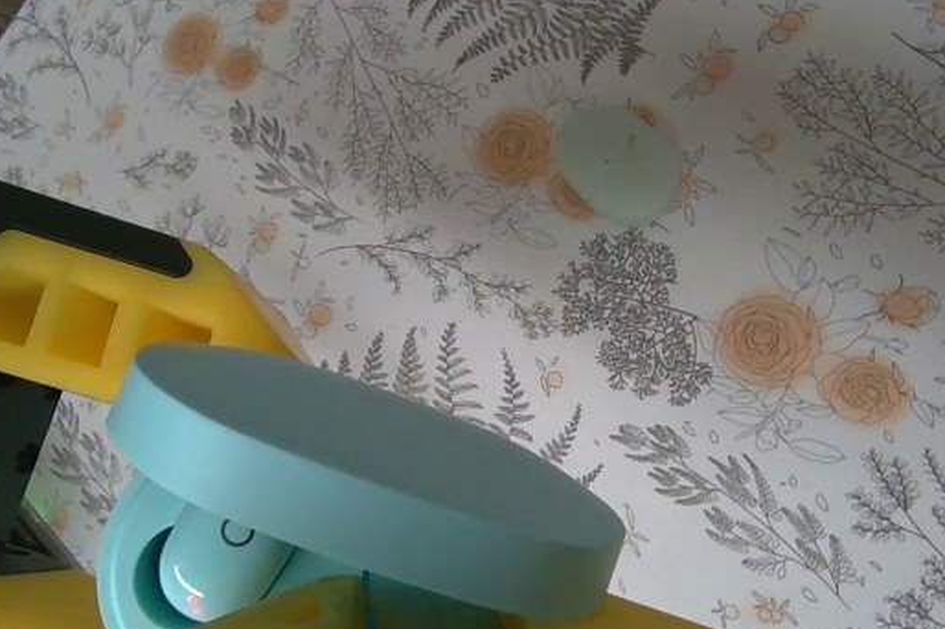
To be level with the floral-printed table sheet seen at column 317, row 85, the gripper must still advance 350 mm.
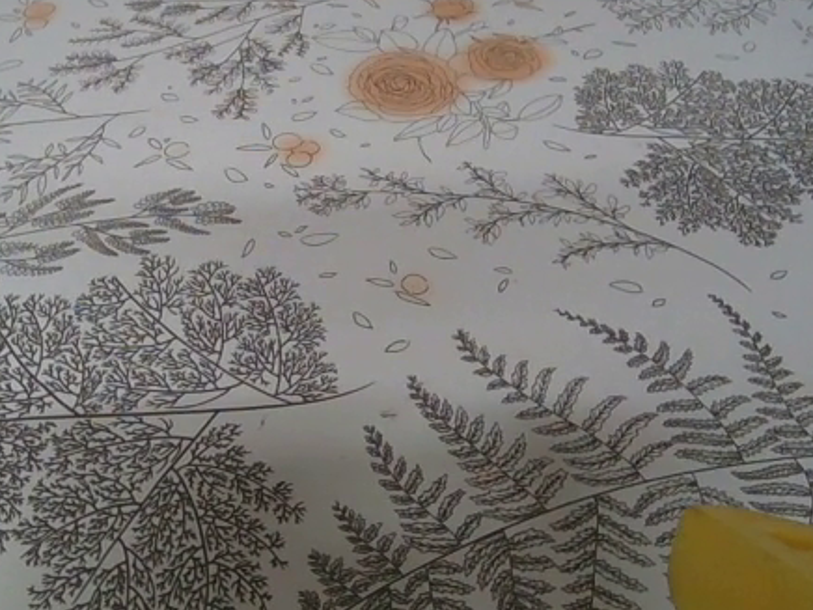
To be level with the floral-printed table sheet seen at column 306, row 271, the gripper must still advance 120 mm.
